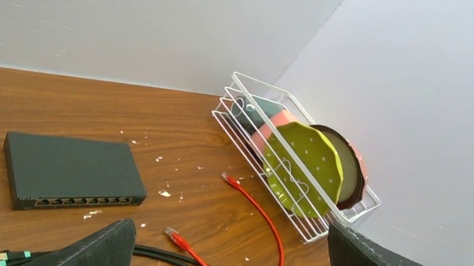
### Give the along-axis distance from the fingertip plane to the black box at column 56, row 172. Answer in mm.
194 millimeters

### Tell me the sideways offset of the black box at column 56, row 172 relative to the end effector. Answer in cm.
left by 22.8 centimeters

